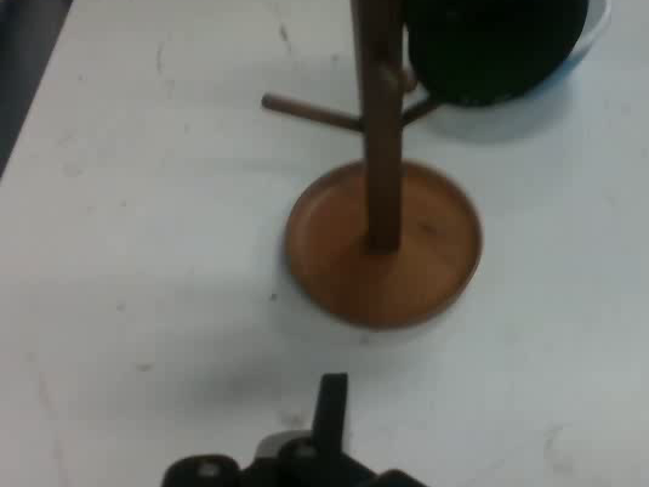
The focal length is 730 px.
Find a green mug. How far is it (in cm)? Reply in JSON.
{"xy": [493, 30], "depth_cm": 37.1}
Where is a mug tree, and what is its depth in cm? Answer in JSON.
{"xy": [382, 225], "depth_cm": 52.6}
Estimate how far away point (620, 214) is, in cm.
57.5
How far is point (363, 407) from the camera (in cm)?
49.5
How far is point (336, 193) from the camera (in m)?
0.584
